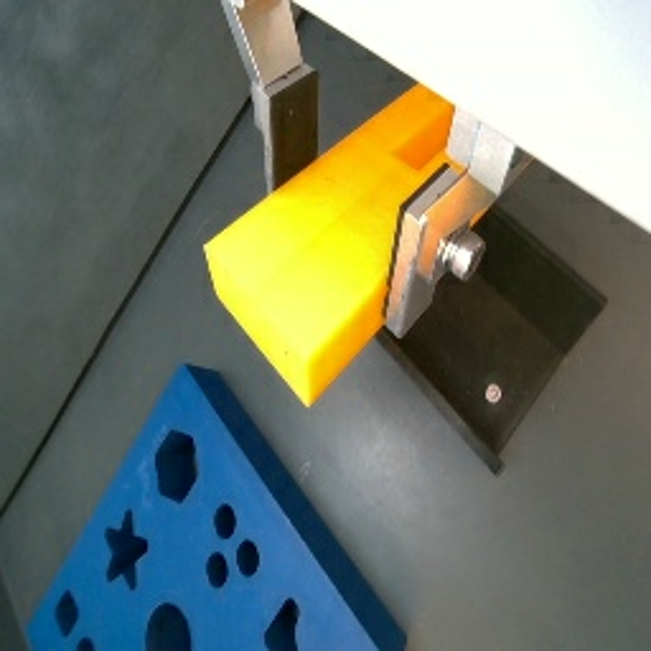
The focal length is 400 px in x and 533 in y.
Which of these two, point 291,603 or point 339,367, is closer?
point 339,367

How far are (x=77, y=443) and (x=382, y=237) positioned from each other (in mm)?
406

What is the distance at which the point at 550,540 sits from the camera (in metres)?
0.264

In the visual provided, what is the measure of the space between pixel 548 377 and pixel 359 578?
0.173 meters

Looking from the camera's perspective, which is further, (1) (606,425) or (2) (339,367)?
(1) (606,425)

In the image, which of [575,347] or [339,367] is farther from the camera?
[575,347]

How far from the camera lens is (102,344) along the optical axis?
0.423m

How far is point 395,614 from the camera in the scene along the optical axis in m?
0.291

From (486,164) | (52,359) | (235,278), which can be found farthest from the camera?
(52,359)

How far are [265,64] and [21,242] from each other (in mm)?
348

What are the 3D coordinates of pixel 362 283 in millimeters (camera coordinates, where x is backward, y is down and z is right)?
(-133, -11, 15)

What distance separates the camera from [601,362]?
0.268 meters

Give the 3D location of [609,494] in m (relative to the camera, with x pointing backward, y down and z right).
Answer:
(-0.257, 0.081, 0.190)

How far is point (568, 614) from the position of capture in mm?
255

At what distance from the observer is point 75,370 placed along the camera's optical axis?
416 mm

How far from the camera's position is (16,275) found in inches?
14.80

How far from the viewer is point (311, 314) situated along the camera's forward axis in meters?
0.127

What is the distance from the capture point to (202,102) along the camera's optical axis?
0.380 m

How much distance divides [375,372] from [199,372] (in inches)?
5.79

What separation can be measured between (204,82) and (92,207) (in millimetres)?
140

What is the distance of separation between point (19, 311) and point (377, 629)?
0.389 metres

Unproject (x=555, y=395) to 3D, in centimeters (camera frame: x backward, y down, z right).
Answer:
(-27.4, 3.5, 16.5)

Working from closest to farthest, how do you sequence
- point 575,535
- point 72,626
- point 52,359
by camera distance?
point 575,535 → point 72,626 → point 52,359
